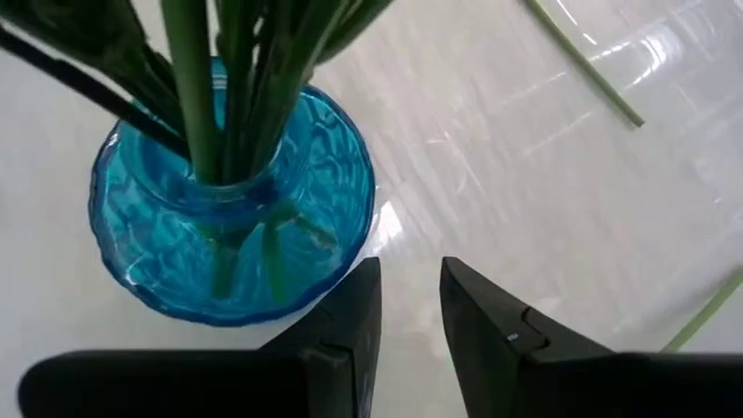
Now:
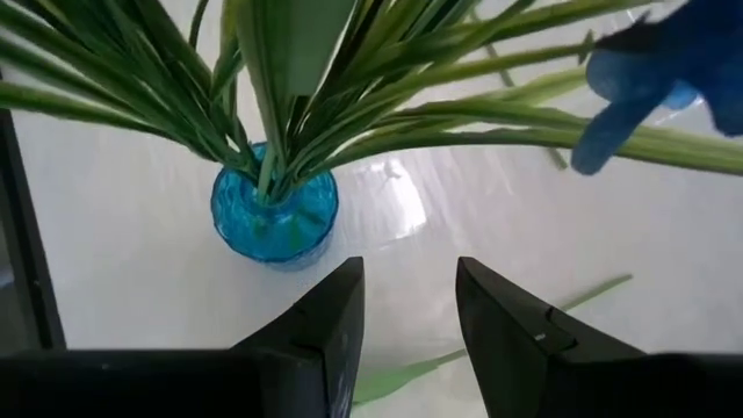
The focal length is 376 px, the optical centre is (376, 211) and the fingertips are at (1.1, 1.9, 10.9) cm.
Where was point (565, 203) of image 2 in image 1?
[651, 175]
